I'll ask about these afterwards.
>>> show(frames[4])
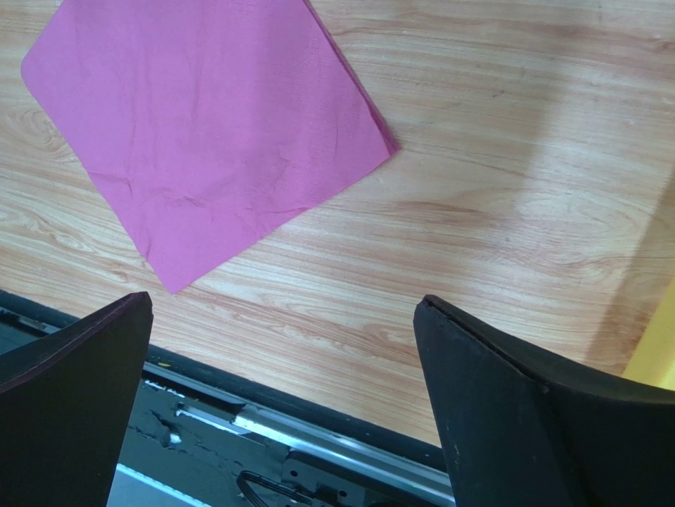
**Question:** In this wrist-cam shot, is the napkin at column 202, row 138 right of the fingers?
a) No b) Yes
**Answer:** a) No

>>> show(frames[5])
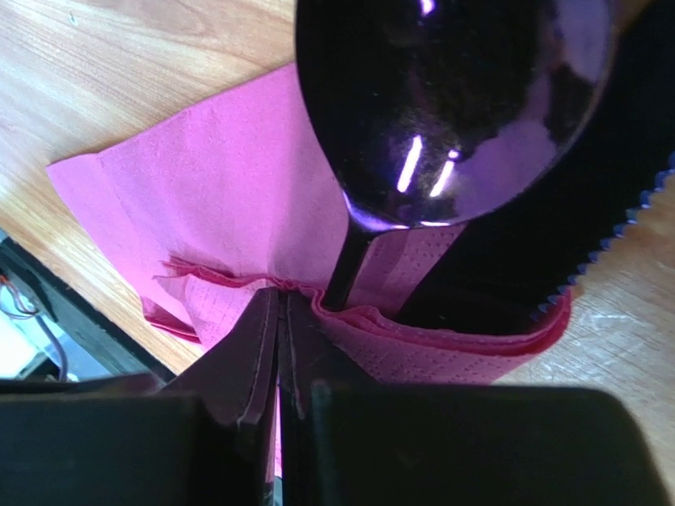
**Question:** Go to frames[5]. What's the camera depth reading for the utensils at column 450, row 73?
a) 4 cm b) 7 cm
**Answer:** b) 7 cm

